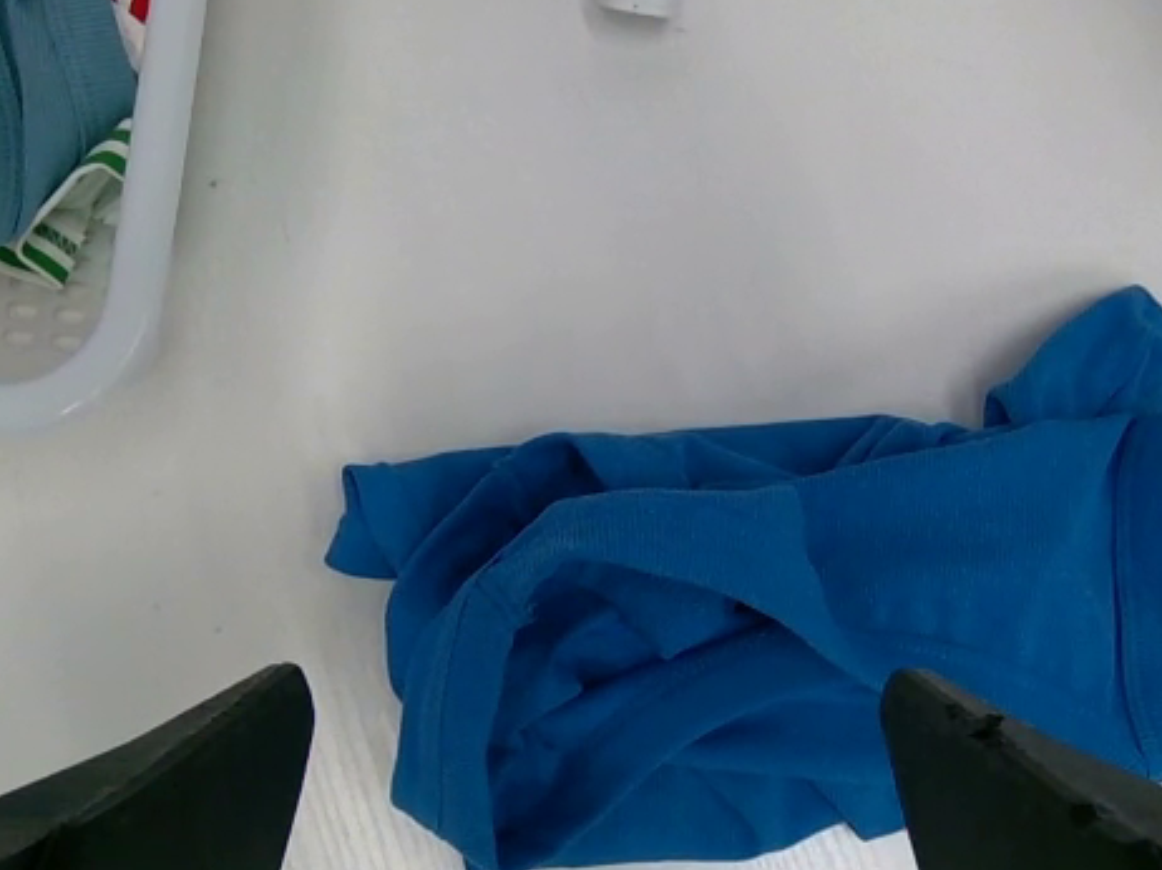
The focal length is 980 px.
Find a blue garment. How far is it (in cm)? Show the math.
Location: (650, 632)
Edge pixels: (774, 425), (867, 835)
Size in pixels = sqrt((867 - 774)^2 + (835 - 425)^2) = 420 px
True size: about 14.7 cm
Distance = focal length * true size / size in pixels = 980 * 14.7 / 420 = 34.3 cm
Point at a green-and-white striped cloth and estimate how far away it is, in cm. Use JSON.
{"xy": [41, 257], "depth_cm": 31.8}
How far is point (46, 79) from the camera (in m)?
0.283
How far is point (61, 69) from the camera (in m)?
0.284
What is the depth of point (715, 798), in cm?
32.9
